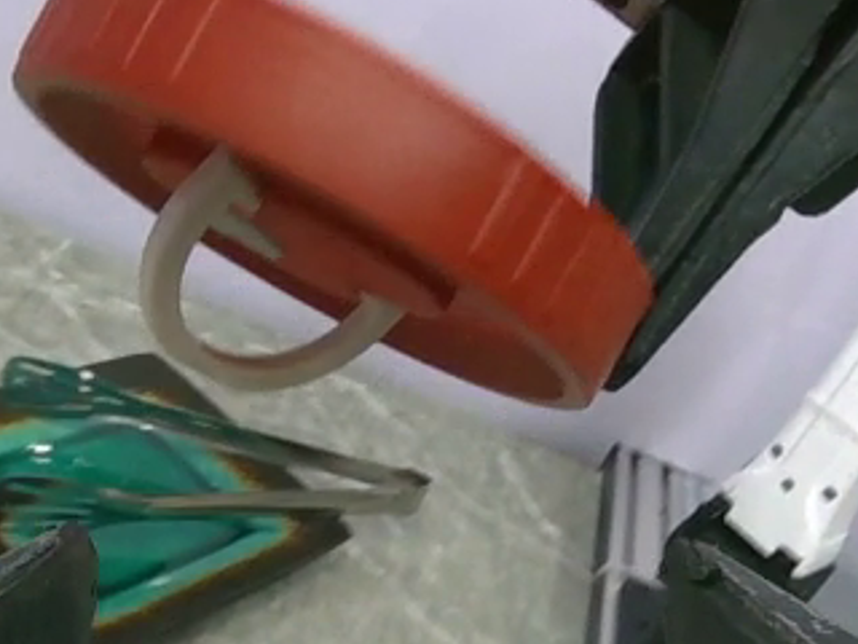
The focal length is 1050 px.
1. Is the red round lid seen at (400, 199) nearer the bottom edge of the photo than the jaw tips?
No.
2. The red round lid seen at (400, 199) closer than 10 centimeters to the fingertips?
Yes.
